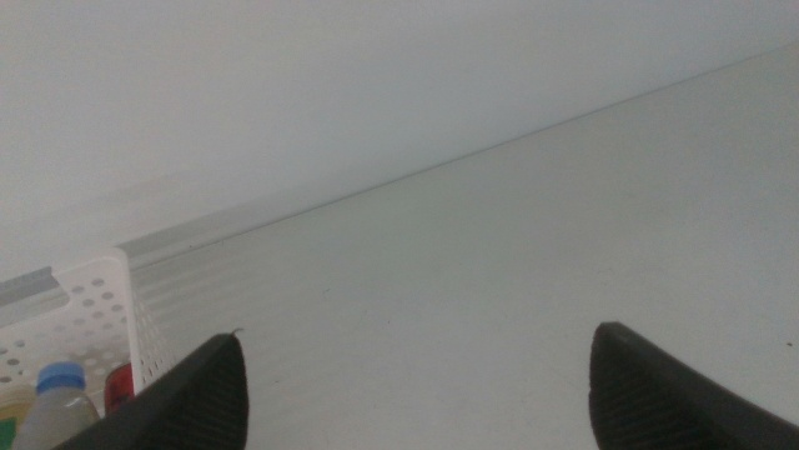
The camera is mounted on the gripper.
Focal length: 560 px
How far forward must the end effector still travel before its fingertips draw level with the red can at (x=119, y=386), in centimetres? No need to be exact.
30 cm
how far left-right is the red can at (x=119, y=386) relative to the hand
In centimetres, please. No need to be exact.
24 cm to the left
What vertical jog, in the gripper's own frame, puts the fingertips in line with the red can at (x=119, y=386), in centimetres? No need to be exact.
23 cm down
